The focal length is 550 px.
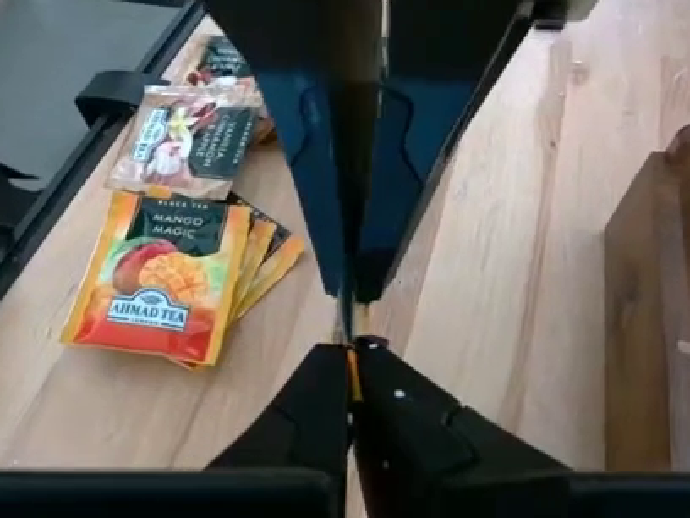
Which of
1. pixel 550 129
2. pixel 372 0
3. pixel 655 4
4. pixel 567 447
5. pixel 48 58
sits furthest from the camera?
pixel 48 58

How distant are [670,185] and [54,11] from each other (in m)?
2.17

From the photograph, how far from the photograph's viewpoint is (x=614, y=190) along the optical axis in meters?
0.27

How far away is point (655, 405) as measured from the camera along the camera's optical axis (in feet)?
0.57

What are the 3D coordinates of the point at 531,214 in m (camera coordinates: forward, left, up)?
(0.263, -0.086, 0.021)

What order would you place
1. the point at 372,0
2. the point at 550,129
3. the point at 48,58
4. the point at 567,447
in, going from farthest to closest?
the point at 48,58 > the point at 550,129 > the point at 567,447 > the point at 372,0

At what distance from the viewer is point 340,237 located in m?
0.12

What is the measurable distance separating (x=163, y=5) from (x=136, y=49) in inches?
9.64

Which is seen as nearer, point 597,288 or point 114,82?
point 597,288

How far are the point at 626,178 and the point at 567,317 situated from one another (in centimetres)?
8.5

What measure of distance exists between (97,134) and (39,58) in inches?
68.32

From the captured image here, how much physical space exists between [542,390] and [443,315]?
0.153 feet

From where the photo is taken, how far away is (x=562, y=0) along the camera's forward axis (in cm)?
8.3

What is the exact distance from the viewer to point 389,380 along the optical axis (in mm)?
85

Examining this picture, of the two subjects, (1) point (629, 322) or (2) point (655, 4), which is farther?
(2) point (655, 4)

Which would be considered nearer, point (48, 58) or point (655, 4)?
point (655, 4)

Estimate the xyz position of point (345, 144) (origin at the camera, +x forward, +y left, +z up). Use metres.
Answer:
(0.116, 0.000, 0.024)

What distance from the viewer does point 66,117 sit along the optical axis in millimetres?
1526

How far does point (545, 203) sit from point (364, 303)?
0.17 m

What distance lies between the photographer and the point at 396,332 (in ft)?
0.76

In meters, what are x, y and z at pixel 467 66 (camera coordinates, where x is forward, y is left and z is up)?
(0.094, -0.020, 0.032)

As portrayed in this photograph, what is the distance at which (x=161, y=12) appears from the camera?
1808 mm

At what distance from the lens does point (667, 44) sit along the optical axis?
1.073 feet
